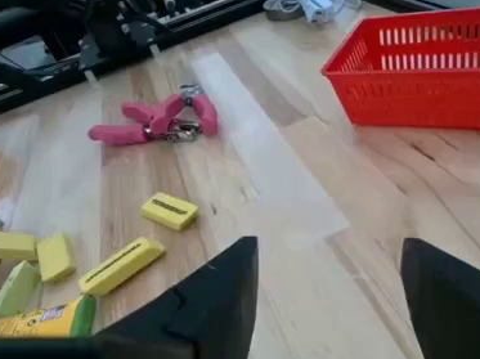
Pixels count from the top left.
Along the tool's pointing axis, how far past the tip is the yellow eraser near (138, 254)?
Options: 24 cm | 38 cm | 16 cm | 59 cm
16 cm
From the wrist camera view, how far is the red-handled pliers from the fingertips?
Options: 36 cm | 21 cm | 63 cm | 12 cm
36 cm
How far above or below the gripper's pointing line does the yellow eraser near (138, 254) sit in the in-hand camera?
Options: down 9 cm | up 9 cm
down 9 cm
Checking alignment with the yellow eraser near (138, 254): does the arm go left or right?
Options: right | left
left
